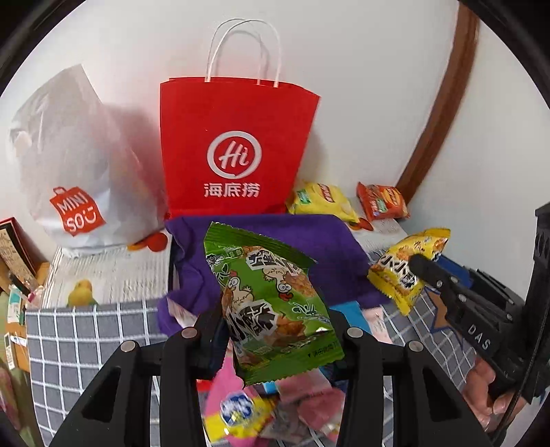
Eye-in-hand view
<question>Determine whether the surface at 376,313 is positioned at a distance of less than 700 mm from the camera.</question>
<answer>yep</answer>
<question>The surface at 393,253 closer than the surface at 334,371?</question>
<answer>nope</answer>
<question>Who's farther from the camera here, the surface at 306,216 or the surface at 338,409? Tell me briefly.</question>
<answer>The farther one is the surface at 306,216.</answer>
<question>What depth would a depth sensor at the camera report for the surface at 148,198? [mm] Roughly is fine. Tell me briefly.</question>
<answer>That's 318 mm.</answer>
<question>What distance separates the surface at 334,371 from the surface at 148,198? [mm] Roughly is fine. Tell me briefly.</question>
<answer>Roughly 367 mm in a straight line.</answer>
<question>What distance is the surface at 112,314 from the camera at? [mm] Roughly is fine. Tell me briefly.</question>
<answer>Looks like 226 mm.</answer>
<question>Distance of the surface at 376,313 relative to the surface at 338,409? [mm] Roughly is fine. Tell me briefly.</question>
<answer>About 188 mm apart.</answer>
